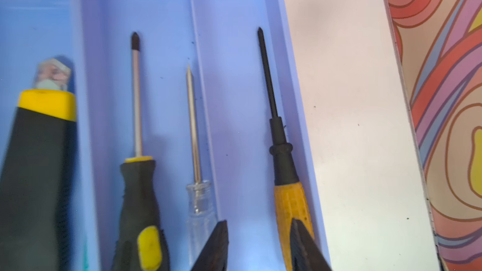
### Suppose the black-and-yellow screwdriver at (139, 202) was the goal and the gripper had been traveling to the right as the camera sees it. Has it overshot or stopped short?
overshot

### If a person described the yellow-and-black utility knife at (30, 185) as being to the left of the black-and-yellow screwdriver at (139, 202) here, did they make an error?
no

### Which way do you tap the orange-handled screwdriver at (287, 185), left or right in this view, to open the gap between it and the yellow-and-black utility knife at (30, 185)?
right

